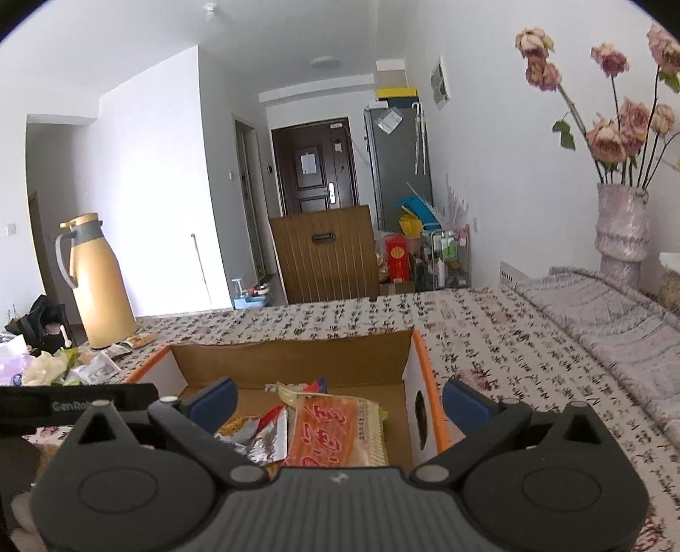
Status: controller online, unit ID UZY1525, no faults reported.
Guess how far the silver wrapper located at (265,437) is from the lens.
Estimated at 25.9 centimeters.
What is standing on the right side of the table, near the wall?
A vase of faded pink flowers
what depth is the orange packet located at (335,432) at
The camera is 20.2 centimeters from the orange packet located at (335,432).
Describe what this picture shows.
An open gripper faces a cardboard box of packaged snacks on a patterned tablecloth, in a white-walled room with a dark door at the back.
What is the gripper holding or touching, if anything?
The gripper is open and doesn't appear to be holding anything.
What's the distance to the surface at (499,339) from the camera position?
That's 42.6 centimeters.
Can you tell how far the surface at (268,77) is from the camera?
The camera is 317.9 centimeters from the surface at (268,77).
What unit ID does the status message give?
The unit ID is UZY1525.
